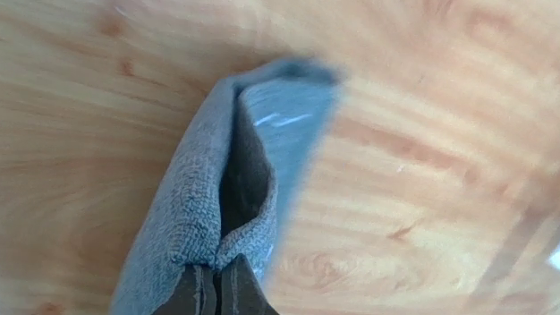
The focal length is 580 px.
Out of the spot at pixel (411, 217) and the spot at pixel (508, 279), which one is the farther away? Answer: The spot at pixel (508, 279)
Range to the spot at pixel (304, 253)? Answer: Roughly 15.9 in
Let me check the distance from the spot at pixel (280, 165) to the spot at pixel (392, 79). Answer: Roughly 3.7 in
distance the spot at pixel (314, 294) and the spot at pixel (411, 217) Answer: Roughly 3.8 in
Determine the distance from the spot at pixel (508, 279) to the spot at pixel (375, 102). Answer: Roughly 11.8 in
From where this photo was taken, how far away is the spot at pixel (280, 165)? Answer: Roughly 13.7 in
